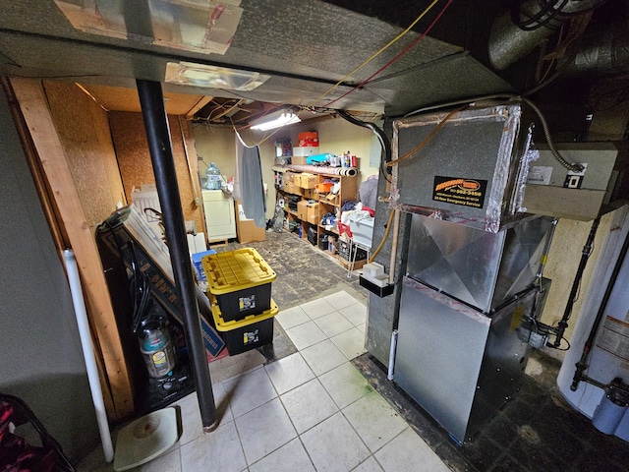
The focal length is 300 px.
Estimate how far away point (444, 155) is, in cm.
141.4
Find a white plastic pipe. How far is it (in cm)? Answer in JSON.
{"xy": [88, 353], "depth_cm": 150.8}
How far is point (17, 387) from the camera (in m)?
1.248
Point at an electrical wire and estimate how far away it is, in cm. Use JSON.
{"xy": [550, 139], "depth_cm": 115.0}
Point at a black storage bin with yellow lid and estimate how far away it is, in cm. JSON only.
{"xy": [239, 282], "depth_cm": 217.2}
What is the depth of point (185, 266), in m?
1.508
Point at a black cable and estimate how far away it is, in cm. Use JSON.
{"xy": [379, 138], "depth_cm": 173.0}
